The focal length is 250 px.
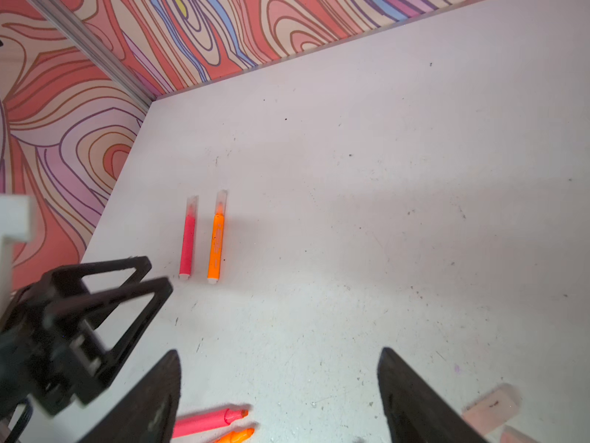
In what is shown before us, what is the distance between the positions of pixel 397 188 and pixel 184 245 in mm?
315

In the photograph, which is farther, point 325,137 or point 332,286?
point 325,137

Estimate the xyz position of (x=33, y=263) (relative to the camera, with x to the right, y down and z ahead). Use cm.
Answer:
(-54.7, 8.2, 47.3)

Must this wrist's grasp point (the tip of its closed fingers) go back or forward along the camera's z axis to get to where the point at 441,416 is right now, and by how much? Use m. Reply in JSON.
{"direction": "back", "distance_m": 0.029}

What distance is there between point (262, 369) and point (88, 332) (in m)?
0.18

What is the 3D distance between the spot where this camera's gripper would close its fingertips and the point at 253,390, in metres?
0.23

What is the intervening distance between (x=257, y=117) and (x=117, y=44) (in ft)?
1.39

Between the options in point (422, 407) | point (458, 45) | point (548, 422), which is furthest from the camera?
point (458, 45)

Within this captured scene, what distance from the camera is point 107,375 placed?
0.16 m

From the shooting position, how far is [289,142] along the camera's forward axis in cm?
39.7

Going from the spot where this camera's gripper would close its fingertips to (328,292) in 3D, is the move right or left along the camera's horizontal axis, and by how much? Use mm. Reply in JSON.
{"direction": "right", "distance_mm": 45}

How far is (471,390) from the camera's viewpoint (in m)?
0.22

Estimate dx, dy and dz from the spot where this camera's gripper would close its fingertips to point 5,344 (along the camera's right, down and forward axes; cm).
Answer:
(-17.0, 2.1, 4.4)

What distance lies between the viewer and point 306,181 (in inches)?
14.01

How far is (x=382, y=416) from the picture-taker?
22.9 cm

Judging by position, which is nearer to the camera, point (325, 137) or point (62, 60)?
point (325, 137)

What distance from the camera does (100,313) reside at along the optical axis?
0.17 m

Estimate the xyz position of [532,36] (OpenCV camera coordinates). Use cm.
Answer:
(27.6, -20.3, 31.5)

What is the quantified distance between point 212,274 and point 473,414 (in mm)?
299

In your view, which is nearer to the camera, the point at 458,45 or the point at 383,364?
the point at 383,364

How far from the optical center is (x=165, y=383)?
0.08m

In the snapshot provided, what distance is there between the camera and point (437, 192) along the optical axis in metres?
0.29

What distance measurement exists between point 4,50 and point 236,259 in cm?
59.4

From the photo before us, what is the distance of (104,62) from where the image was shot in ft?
1.86

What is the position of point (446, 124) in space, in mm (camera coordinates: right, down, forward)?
(179, -108, 311)

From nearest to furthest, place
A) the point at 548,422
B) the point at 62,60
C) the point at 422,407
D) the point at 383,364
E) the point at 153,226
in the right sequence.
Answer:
the point at 422,407
the point at 383,364
the point at 548,422
the point at 153,226
the point at 62,60

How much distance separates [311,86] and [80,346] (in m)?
0.43
